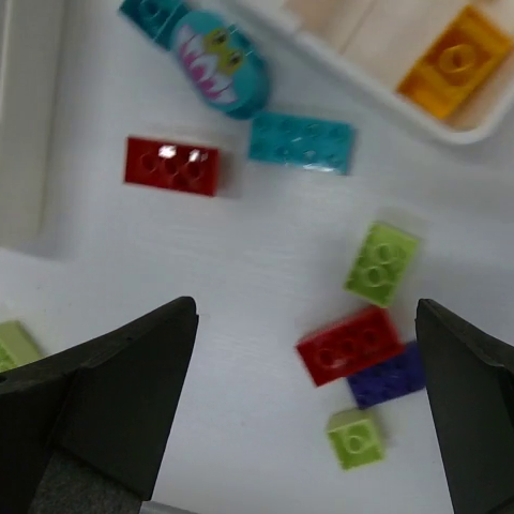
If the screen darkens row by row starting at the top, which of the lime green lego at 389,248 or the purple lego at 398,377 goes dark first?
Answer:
the lime green lego
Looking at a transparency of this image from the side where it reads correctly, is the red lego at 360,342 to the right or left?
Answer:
right
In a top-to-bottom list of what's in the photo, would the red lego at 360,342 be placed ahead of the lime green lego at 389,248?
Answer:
no
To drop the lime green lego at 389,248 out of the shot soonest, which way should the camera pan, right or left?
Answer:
left
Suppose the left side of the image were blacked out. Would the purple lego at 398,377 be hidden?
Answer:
no
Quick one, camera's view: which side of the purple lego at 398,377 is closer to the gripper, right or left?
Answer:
left
